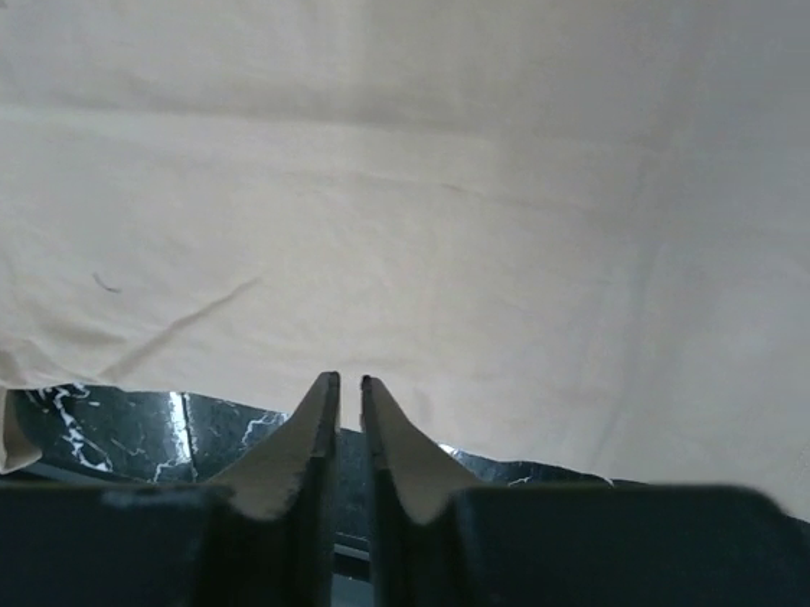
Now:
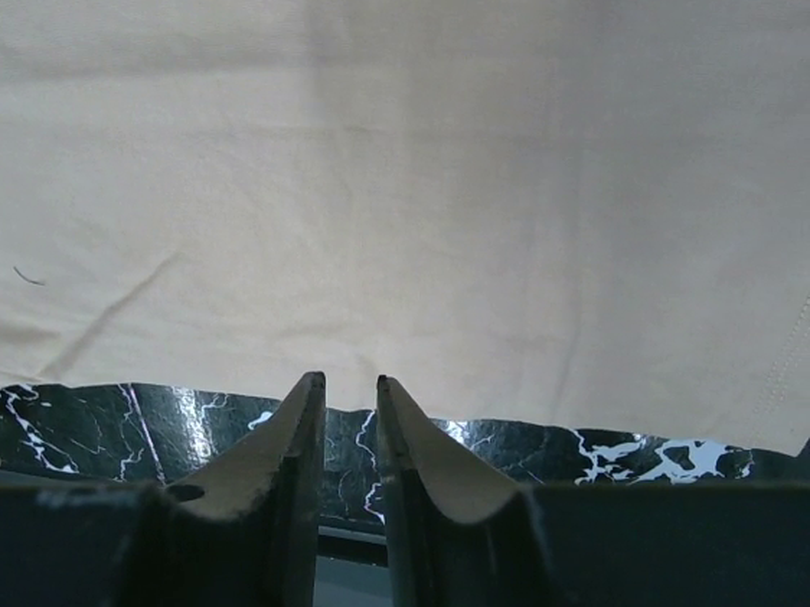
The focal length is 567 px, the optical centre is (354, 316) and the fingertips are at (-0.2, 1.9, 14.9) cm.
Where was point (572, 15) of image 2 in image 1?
[673, 113]
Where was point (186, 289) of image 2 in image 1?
[259, 312]
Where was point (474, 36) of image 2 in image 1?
[579, 122]
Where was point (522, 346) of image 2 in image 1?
[573, 398]
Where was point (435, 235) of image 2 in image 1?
[510, 290]
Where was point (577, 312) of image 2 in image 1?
[631, 372]
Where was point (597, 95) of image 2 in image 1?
[684, 185]
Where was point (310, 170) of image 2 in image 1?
[401, 219]
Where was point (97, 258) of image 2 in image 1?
[177, 274]
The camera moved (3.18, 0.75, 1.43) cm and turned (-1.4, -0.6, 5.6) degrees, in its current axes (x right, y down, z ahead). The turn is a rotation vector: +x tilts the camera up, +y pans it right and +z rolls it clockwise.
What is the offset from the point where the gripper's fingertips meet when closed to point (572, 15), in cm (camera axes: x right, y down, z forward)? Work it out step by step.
Match in image 1: (673, 113)
Lens distortion: small
Corrected for the turn = (673, 113) rotated by (1.4, 0.6, -5.6) degrees = (662, 65)
Disparity in x = 662 - 572 = 90 px
Pixels from centre = 662 - 354 = 308 px
Depth = (focal length * move right - pixels from centre * move ahead) / disparity = (567 * 3.18 - 308 * 1.43) / 90 = (1803.06 - 440.44) / 90 = 1362.62 / 90 = 15.1 cm
Right of the camera = (x - centre x) * depth / focal length = (572 - 354) * 15.1 / 567 = 5.8 cm
Down from the camera = (y - centre y) * depth / focal length = (15 - 316) * 15.1 / 567 = -8.0 cm
From the fingertips = (right, down, depth) - fingertips = (5.8, -8.0, 15.1) - (-0.2, 1.9, 14.9) = (6.0, -9.9, 0.2) cm
If I closed now, would that point be between the fingertips? no
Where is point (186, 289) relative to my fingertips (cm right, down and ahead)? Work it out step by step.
Match in image 1: (259, 312)
Lens distortion: small
Corrected for the turn = (259, 312) rotated by (1.4, 0.6, -5.6) degrees = (264, 307)
Disparity in x = 264 - 186 = 78 px
Pixels from centre = 264 - 354 = -90 px
Depth = (focal length * move right - pixels from centre * move ahead) / disparity = (567 * 3.18 - (-90) * 1.43) / 78 = (1803.06 - (-128.7)) / 78 = 1931.76 / 78 = 24.8 cm
Right of the camera = (x - centre x) * depth / focal length = (186 - 354) * 24.8 / 567 = -7.3 cm
Down from the camera = (y - centre y) * depth / focal length = (289 - 316) * 24.8 / 567 = -1.2 cm
From the fingertips = (right, down, depth) - fingertips = (-7.3, -1.2, 24.8) - (-0.2, 1.9, 14.9) = (-7.1, -3.1, 9.9) cm
If I closed now, would that point be between the fingertips? no
